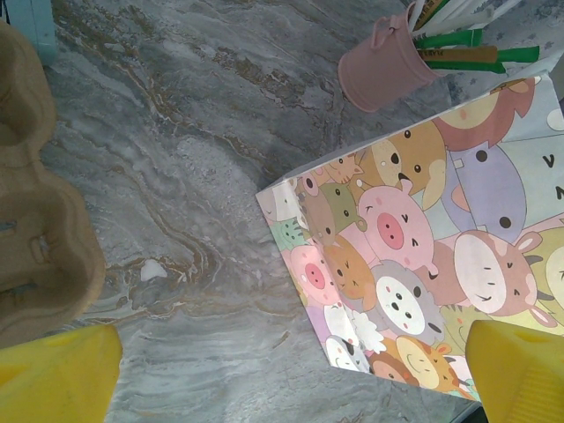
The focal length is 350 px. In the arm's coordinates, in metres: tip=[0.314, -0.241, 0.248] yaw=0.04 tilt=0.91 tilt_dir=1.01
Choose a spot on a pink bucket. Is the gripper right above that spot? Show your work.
Pink bucket: at (383, 62)
Where the gripper would land: (124, 317)
Offset right in the picture ~ 0.245 m
Offset up in the picture ~ 0.296 m
Picture right, in the arm's axes = (cos(yaw), sin(yaw)) = (cos(0.04), sin(0.04)) = (0.999, 0.040)
Picture up, in the arm's axes = (-sin(yaw), cos(yaw)) = (-0.040, 0.999)
Move = offset right * picture right + offset up * picture up = 0.245 * (0.999, 0.040) + 0.296 * (-0.040, 0.999) = (0.233, 0.306) m
New position = tip + move = (0.314, -0.241) + (0.233, 0.306) = (0.547, 0.065) m
Length of the move = sqrt(0.233**2 + 0.306**2) = 0.385 m
Lined up (within 0.02 m)? 0.385 >= 0.02, so no
